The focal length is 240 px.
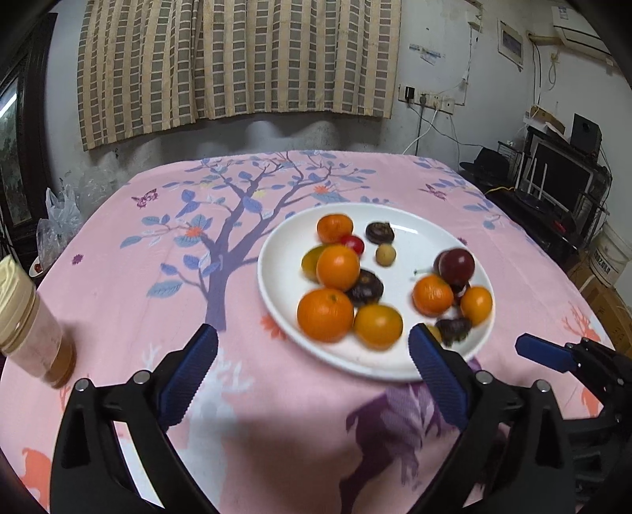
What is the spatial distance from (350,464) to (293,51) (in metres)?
1.069

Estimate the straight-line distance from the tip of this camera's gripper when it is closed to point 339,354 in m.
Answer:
0.069

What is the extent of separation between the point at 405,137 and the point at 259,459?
1.256 meters

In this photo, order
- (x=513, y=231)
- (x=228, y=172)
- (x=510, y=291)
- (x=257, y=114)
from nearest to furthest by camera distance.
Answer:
(x=510, y=291) < (x=513, y=231) < (x=228, y=172) < (x=257, y=114)

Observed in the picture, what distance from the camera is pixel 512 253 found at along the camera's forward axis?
0.999 feet

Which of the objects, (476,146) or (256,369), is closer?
(256,369)

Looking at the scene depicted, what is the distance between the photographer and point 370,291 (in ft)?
0.708

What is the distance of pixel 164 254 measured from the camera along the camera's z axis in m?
0.279

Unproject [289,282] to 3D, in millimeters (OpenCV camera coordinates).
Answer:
(-24, 23, 244)

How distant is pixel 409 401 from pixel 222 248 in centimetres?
26.5

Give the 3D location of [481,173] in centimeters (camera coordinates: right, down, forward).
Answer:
(83.7, -43.1, 93.5)

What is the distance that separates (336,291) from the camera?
0.193m

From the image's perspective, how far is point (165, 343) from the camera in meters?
0.186

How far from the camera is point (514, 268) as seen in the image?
279 mm

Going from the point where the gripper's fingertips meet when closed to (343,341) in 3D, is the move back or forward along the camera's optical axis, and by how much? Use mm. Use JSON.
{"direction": "forward", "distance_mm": 65}

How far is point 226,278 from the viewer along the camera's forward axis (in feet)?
0.830

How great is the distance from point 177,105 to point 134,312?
2.539ft

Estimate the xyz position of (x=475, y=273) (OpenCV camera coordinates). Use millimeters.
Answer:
(194, 16, 242)

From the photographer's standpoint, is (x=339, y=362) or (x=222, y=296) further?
(x=222, y=296)

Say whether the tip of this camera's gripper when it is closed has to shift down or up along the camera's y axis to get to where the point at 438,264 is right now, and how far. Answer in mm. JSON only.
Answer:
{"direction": "up", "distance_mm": 31}

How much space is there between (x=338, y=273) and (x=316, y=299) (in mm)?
31

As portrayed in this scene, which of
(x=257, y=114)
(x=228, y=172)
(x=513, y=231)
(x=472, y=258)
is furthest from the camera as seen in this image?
(x=257, y=114)

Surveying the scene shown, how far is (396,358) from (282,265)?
14.6 centimetres

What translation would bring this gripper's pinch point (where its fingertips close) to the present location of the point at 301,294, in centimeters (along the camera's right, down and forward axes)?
(-1.1, -0.1, 10.5)

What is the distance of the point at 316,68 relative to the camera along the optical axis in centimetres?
75.7

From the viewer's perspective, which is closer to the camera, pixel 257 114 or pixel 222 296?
pixel 222 296

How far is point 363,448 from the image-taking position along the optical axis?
0.133 meters
